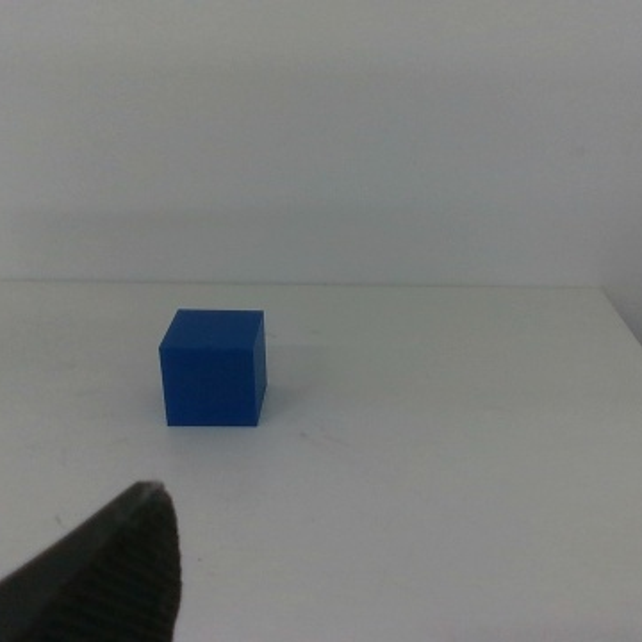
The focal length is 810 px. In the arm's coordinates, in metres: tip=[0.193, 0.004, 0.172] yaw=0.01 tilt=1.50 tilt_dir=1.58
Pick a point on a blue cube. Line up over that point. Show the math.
Blue cube: at (213, 364)
Spot straight below the gripper: below the image
Offset right in the image ~ -0.096 m
Offset up in the image ~ 0.301 m
Image right, in the arm's axes = (cos(yaw), sin(yaw)) = (cos(0.01), sin(0.01)) = (1.000, 0.010)
Image up, in the arm's axes = (-sin(yaw), cos(yaw)) = (-0.010, 1.000)
Move = offset right * image right + offset up * image up = -0.096 * (1.000, 0.010) + 0.301 * (-0.010, 1.000) = (-0.099, 0.300) m
Goal = tip + move = (0.193, 0.004) + (-0.099, 0.300) = (0.094, 0.304) m
Length of the move = sqrt((-0.099)**2 + 0.300**2) = 0.316 m
Already lined up (within 0.02 m)? 0.316 >= 0.02, so no
